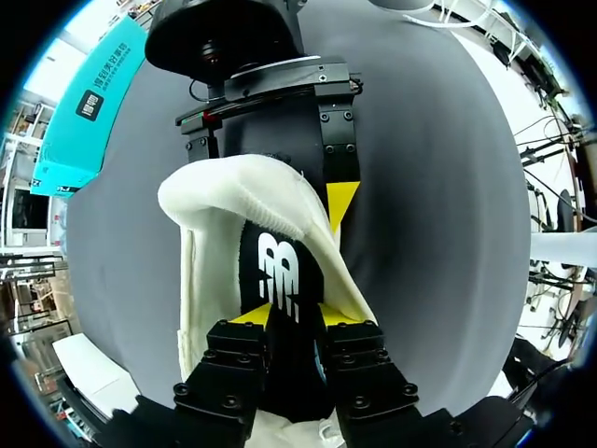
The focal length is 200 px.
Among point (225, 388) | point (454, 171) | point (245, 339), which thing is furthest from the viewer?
point (454, 171)

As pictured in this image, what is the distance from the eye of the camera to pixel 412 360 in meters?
0.142

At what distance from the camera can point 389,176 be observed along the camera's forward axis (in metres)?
0.151

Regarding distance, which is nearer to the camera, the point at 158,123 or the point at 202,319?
the point at 202,319

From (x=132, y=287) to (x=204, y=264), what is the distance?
214mm

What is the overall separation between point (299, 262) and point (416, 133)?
0.161 m

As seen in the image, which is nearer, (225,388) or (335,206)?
(225,388)

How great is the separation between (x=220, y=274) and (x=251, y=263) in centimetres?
2.4

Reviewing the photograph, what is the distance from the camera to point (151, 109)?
0.195 meters

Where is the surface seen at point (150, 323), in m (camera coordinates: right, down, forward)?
(-0.194, 0.125, 0.185)

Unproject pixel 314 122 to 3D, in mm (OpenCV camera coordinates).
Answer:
(16, -96, 160)

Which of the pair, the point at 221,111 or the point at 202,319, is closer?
the point at 202,319

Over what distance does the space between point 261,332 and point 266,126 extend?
0.552 feet

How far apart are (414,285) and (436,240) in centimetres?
4.4

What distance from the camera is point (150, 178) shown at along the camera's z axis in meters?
0.187

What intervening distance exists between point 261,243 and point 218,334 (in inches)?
2.45

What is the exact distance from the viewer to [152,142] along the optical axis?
189 mm

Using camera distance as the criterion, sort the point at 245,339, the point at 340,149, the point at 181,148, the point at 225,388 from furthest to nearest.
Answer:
the point at 181,148
the point at 340,149
the point at 245,339
the point at 225,388

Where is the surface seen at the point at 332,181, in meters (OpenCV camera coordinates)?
(0.020, -0.027, 0.109)

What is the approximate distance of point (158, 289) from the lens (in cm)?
18.2

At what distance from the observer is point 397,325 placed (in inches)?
5.77

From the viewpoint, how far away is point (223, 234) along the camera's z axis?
103 mm

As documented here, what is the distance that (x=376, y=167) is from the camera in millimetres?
153
